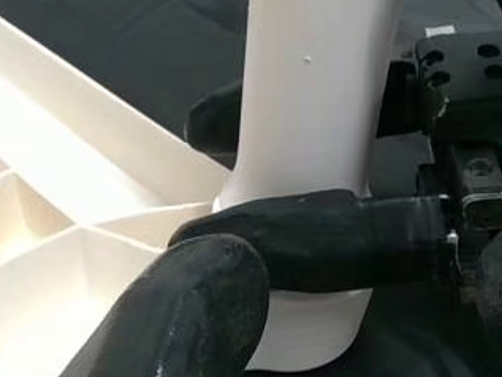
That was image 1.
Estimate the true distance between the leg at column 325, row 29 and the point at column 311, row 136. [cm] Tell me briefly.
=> Approximately 2.5 cm.
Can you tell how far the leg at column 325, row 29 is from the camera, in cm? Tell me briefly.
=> It's 13.6 cm away.
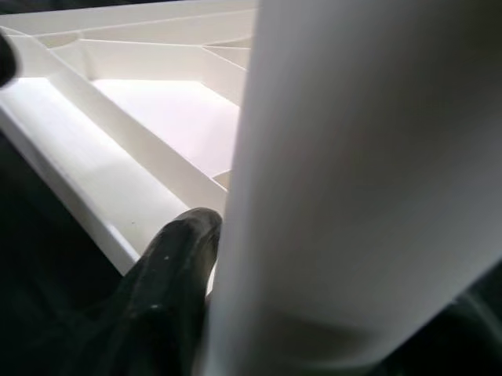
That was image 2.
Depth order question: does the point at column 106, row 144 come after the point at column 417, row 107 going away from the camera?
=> Yes.
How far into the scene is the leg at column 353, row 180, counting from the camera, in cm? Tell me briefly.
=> About 7.7 cm.
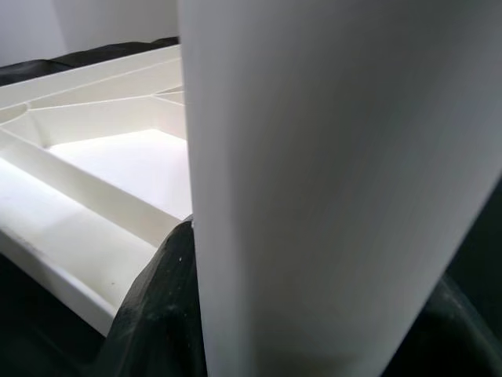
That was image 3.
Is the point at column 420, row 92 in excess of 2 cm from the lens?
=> Yes.
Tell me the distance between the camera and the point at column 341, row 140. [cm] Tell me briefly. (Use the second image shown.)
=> It's roughly 7.3 cm from the lens.
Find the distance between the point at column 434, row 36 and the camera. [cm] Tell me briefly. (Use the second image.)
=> 6.3 cm from the camera.
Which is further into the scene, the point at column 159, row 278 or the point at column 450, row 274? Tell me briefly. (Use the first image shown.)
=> the point at column 450, row 274
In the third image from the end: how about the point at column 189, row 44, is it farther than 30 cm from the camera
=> Yes.
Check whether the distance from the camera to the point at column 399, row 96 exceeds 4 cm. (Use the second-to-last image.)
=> Yes.
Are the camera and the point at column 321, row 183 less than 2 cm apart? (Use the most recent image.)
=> No.
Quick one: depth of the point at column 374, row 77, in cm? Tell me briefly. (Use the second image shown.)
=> Roughly 7.2 cm.
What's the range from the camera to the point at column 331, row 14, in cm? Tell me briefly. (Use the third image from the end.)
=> The depth is 13.4 cm.
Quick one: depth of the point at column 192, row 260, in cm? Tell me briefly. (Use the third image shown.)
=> 6.3 cm, roughly.
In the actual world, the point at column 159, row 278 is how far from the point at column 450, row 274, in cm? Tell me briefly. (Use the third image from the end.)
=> ~8.2 cm
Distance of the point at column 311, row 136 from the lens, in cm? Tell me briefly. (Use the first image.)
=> Around 14.9 cm.
